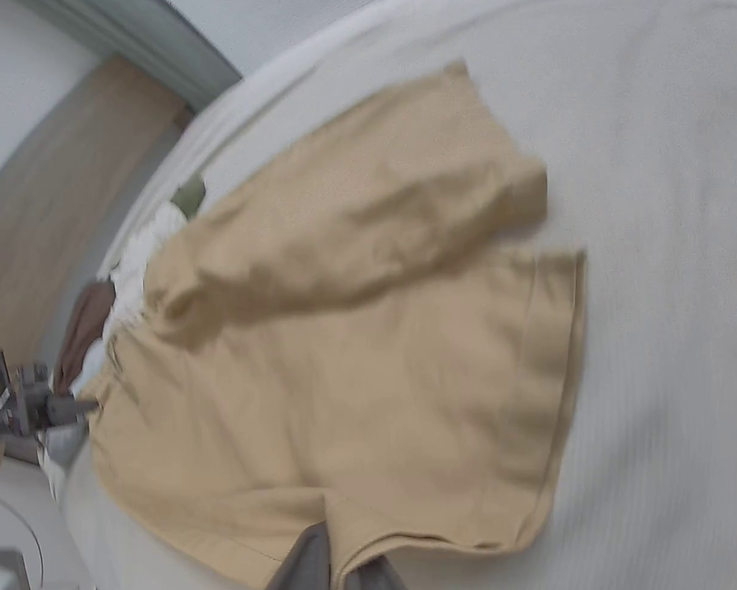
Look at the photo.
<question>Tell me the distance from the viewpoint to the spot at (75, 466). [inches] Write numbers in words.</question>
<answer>thirteen inches</answer>
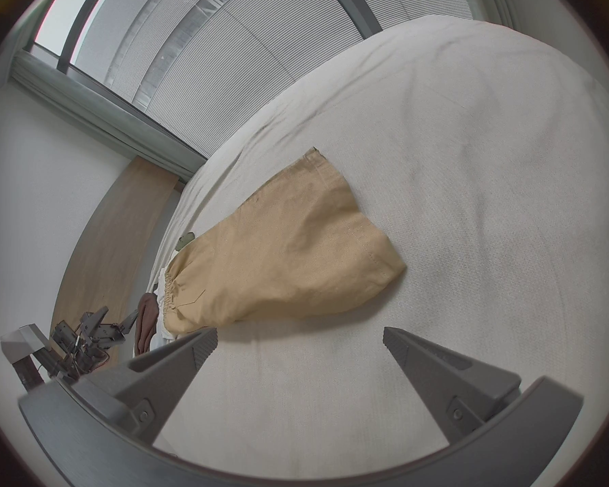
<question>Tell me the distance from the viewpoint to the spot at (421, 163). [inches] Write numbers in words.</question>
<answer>six inches</answer>
